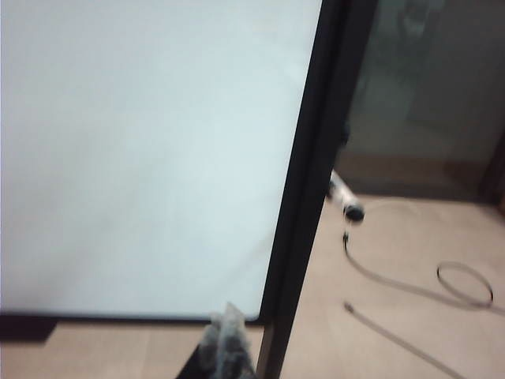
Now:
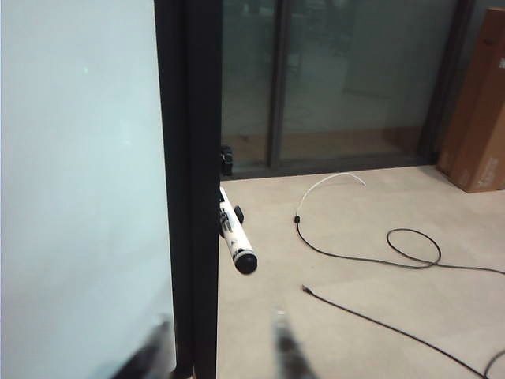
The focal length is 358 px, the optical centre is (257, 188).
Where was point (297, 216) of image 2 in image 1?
[346, 235]
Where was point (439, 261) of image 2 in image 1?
[492, 304]
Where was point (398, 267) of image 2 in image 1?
[445, 302]
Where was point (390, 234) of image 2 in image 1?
[441, 268]
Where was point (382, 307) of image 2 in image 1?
[425, 339]
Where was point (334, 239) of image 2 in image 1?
[382, 264]
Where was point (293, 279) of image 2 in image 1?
[335, 294]
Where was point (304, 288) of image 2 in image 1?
[346, 306]
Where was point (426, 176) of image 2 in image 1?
[486, 216]
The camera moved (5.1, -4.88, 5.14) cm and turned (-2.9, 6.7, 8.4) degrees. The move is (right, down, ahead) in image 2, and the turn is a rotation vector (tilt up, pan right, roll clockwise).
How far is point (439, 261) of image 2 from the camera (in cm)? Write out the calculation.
Same point in image 1: (492, 304)
Lens distortion: small
Corrected for the turn = (492, 304) rotated by (2.9, -6.7, -8.4) degrees = (446, 248)
Shift in y = 248 - 261 = -13 px
Pixels from centre = 248 - 188 = 60 px
Depth = (focal length * move down - pixels from centre * move ahead) / shift = (358 * (-4.88) - 60 * 5.14) / (-13) = (-1747.04 - 308.4) / (-13) = -2055.44 / (-13) = 158.1 cm
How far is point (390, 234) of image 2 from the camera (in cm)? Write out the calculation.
Same point in image 1: (441, 268)
Lens distortion: small
Corrected for the turn = (441, 268) rotated by (2.9, -6.7, -8.4) degrees = (397, 223)
Shift in y = 223 - 234 = -11 px
Pixels from centre = 223 - 188 = 35 px
Depth = (focal length * move down - pixels from centre * move ahead) / shift = (358 * (-4.88) - 35 * 5.14) / (-11) = (-1747.04 - 179.9) / (-11) = -1926.94 / (-11) = 175.2 cm
